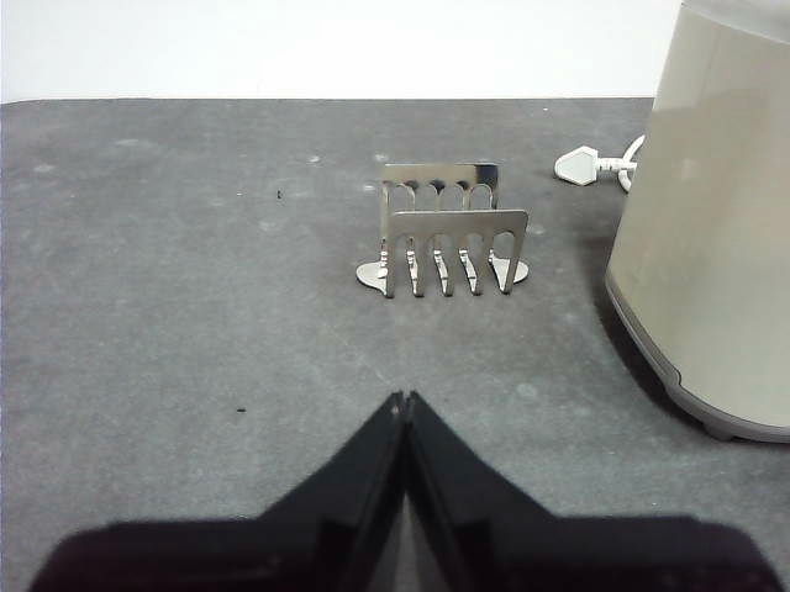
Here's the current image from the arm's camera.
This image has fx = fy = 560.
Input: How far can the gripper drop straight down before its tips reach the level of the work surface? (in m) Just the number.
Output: 0.104
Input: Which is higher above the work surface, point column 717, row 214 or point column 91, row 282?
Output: point column 717, row 214
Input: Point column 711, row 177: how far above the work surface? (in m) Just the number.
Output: 0.114
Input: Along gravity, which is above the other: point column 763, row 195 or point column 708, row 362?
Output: point column 763, row 195
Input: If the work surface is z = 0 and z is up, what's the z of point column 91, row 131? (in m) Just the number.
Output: 0.000
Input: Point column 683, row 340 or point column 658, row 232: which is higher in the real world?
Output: point column 658, row 232
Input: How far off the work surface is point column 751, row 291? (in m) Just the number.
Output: 0.081
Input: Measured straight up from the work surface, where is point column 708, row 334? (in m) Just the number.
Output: 0.054
